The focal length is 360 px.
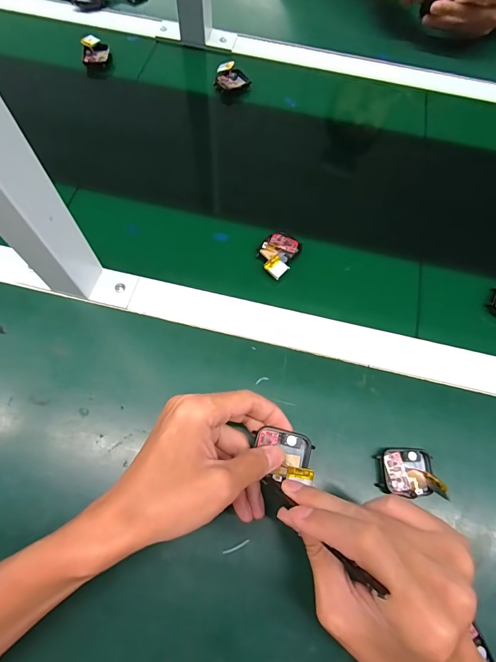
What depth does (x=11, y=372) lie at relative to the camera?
12.99 inches

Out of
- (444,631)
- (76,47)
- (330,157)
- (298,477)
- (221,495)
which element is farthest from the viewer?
(330,157)

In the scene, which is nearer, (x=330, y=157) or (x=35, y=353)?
(x=35, y=353)

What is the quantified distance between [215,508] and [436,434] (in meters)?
0.224

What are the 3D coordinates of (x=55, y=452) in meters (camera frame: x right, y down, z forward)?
(-0.163, 0.103, 0.302)

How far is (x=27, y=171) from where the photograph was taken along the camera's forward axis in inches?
9.53

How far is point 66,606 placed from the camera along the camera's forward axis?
0.257 m

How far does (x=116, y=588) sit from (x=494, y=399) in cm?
36.7

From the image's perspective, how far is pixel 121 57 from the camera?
52.9cm

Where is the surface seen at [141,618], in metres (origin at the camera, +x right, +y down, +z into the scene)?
(-0.079, 0.212, 0.263)

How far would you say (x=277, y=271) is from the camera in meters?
0.375

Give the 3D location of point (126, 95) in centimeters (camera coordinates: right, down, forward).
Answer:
(-19.2, -37.4, 56.6)

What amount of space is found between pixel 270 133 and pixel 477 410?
0.776 m

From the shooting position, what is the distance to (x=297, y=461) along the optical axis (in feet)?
0.905

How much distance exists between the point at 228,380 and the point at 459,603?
0.722 feet

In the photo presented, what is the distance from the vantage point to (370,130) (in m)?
0.991

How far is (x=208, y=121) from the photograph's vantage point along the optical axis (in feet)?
2.151

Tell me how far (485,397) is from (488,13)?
0.552 m

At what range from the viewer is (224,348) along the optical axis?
34.7cm

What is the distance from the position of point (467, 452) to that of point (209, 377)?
244 mm

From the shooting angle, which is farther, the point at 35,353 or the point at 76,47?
the point at 76,47

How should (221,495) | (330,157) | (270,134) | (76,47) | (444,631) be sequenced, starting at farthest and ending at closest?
(330,157) → (270,134) → (76,47) → (221,495) → (444,631)
